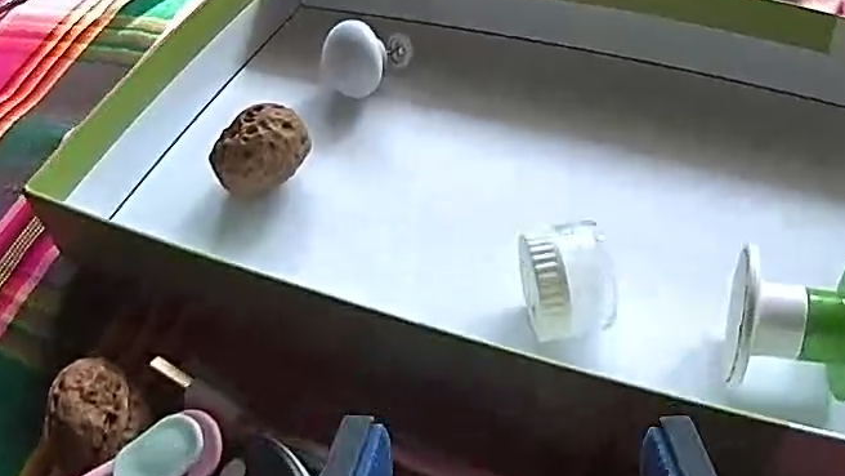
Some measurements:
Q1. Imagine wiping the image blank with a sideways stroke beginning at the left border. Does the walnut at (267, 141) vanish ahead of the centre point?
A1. Yes.

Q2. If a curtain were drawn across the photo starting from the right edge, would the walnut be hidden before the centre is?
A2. No.

